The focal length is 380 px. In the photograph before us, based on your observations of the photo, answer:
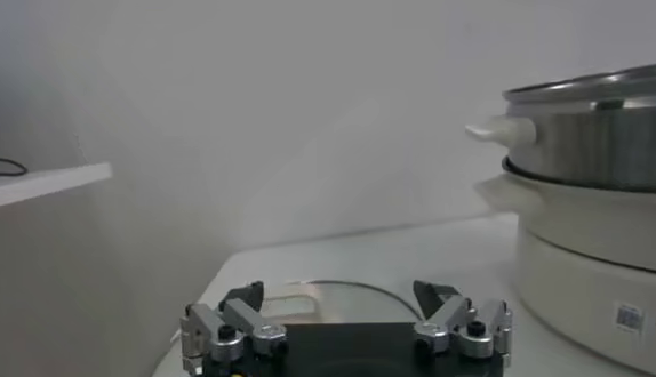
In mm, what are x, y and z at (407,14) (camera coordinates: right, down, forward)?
(127, -279, 617)

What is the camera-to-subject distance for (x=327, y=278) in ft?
1.742

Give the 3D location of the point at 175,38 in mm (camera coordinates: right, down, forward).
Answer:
(-255, -250, 627)

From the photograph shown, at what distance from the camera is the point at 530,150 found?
325mm

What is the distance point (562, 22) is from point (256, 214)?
59.8cm

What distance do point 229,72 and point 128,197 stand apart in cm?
29.6

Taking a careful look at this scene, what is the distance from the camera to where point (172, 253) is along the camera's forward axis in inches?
27.88

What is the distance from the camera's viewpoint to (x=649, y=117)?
0.781 feet

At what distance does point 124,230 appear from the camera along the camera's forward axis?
698 millimetres

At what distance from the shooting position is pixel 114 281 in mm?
722

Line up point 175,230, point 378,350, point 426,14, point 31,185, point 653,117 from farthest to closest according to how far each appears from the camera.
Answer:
point 175,230
point 426,14
point 31,185
point 653,117
point 378,350

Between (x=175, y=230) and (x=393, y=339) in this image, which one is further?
(x=175, y=230)

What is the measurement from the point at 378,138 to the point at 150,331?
23.42 inches

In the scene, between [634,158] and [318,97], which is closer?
[634,158]

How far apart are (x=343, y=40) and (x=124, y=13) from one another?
36.5 centimetres

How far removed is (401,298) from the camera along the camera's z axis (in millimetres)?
438

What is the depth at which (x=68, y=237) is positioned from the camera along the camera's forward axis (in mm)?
701

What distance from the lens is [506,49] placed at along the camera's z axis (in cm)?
62.6

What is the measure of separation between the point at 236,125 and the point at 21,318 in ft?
1.994

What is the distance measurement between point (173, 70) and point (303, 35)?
228 millimetres

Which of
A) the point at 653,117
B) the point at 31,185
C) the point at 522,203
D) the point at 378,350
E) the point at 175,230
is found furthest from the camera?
the point at 175,230

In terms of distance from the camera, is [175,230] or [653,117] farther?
[175,230]

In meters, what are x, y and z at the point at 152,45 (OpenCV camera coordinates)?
(-0.295, -0.240, 0.629)
